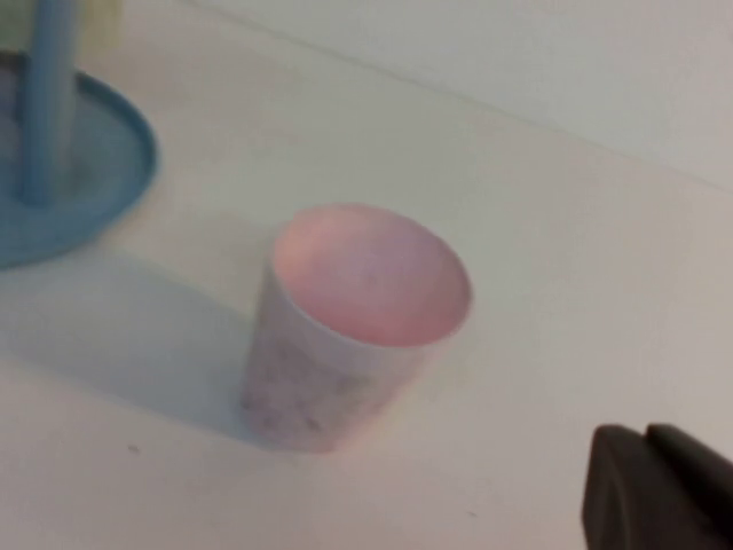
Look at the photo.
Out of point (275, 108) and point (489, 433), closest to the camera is point (489, 433).
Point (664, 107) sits fifty-four centimetres from the camera.
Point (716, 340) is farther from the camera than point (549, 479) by eleven centimetres.
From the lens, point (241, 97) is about forty-eight centimetres away.
